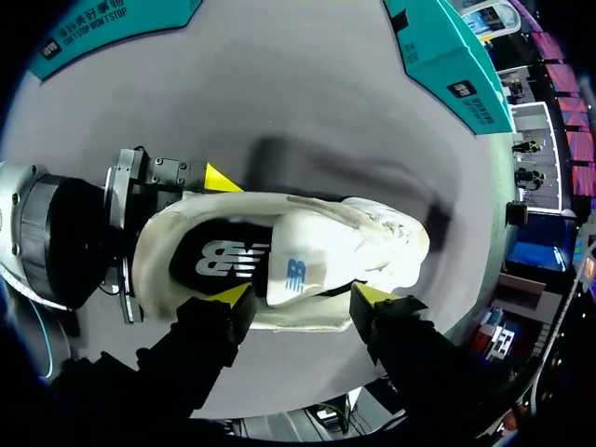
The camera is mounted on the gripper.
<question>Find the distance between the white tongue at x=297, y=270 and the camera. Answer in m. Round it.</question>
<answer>approx. 0.12 metres</answer>
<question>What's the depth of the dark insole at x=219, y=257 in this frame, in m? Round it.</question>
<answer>approx. 0.14 metres</answer>
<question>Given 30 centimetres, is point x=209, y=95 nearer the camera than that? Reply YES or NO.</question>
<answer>YES</answer>
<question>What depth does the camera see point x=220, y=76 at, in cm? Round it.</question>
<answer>approx. 16 centimetres</answer>
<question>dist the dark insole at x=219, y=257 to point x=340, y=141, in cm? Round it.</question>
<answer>approx. 18 centimetres</answer>
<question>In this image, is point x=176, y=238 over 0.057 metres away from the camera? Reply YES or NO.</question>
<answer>YES</answer>
